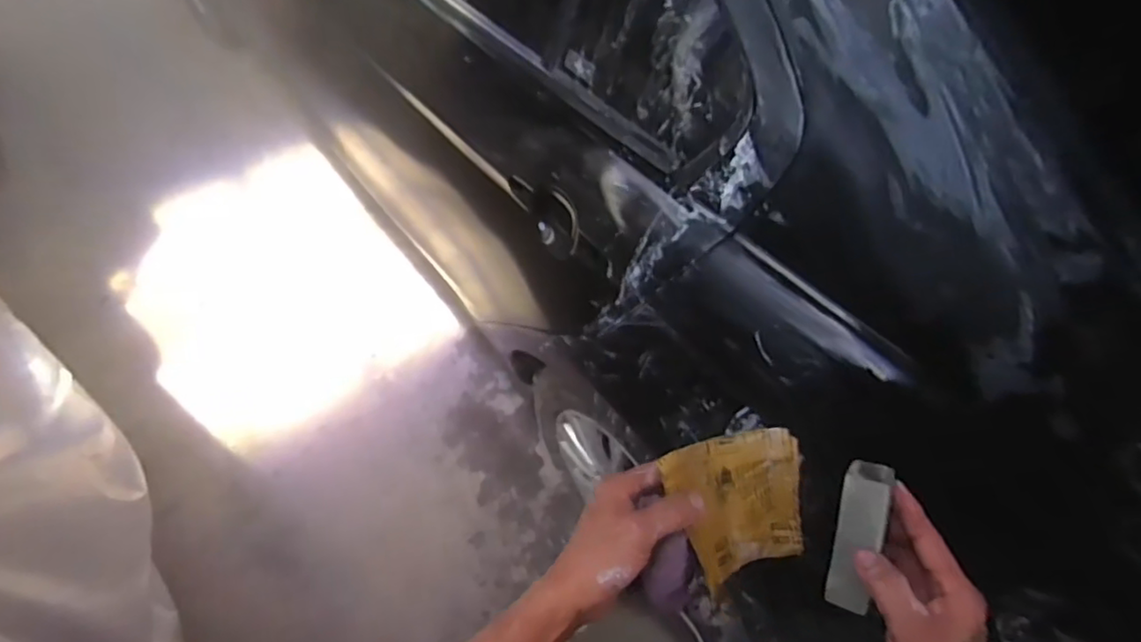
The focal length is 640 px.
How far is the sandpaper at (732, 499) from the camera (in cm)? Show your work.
Opposite edges: (717, 437), (772, 558)
Actual span ≈ 11.2 cm
Apparent span = √((772 - 717)² + (558 - 437)²) = 133 px
Depth = focal length × actual span / apparent span = 640 × 11.2 / 133 = 53.9 cm
